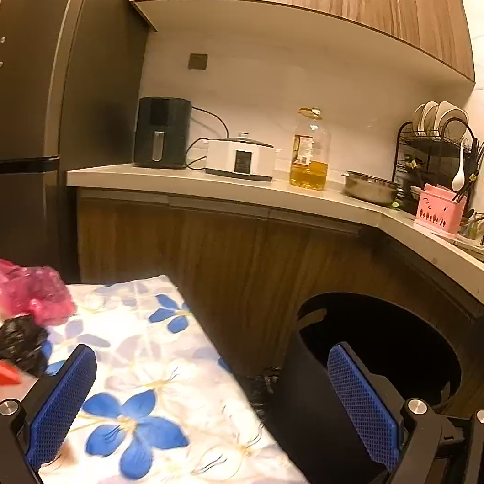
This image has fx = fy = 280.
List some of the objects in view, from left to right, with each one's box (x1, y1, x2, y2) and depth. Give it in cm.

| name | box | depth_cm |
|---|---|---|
| black air fryer | [133, 97, 191, 168] | 101.1 |
| cooking oil bottle | [290, 107, 330, 191] | 102.0 |
| metal pan | [343, 172, 399, 207] | 99.8 |
| black dish rack | [391, 118, 479, 214] | 108.5 |
| pink utensil holder | [415, 184, 467, 236] | 63.6 |

